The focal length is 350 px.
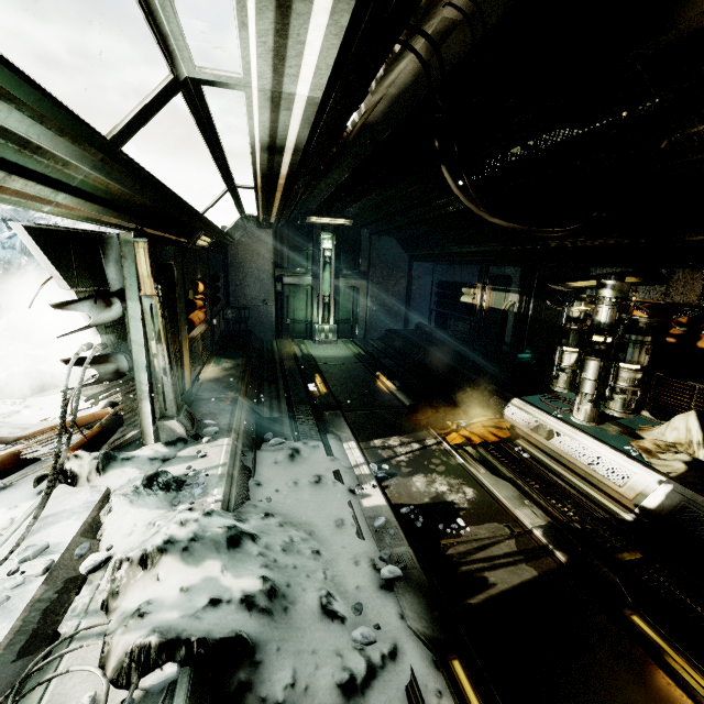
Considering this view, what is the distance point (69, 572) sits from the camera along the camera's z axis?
2.77m

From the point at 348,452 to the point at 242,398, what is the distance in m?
2.36

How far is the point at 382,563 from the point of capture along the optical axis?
3457mm

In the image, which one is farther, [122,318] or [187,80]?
[122,318]

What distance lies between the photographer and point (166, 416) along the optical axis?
4691 mm

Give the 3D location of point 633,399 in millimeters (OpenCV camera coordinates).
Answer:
(4229, 720, 5297)

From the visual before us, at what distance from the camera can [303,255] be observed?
42.9ft

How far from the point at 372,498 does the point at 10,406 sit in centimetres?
697

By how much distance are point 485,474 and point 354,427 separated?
7.82 feet

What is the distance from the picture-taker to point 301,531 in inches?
144

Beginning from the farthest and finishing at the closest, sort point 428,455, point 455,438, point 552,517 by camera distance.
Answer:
point 455,438
point 428,455
point 552,517

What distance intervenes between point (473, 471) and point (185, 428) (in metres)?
4.12

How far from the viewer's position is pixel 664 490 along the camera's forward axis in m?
4.39

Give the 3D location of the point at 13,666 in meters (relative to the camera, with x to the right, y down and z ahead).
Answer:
(-2.05, 1.90, 2.13)

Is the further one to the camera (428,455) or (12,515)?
(428,455)

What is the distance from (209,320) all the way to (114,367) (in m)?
5.07

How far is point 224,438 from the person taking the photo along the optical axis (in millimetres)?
4977

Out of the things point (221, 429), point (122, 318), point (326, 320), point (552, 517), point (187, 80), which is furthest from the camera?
point (326, 320)

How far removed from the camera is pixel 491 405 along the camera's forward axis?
7477 millimetres

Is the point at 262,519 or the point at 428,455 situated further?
the point at 428,455

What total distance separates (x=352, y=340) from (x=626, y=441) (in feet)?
32.4

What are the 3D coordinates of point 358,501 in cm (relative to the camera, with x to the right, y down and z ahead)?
(8, 188, 443)

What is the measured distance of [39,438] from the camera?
4.77 m
